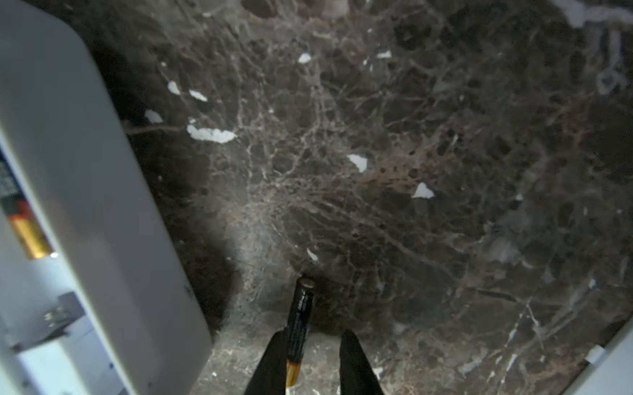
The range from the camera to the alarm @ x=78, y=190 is 6.3 centimeters.
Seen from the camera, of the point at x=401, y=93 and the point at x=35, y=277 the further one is the point at x=401, y=93.
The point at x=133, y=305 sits 6.8 centimeters from the camera.
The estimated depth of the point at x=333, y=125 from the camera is 9.4 centimeters.
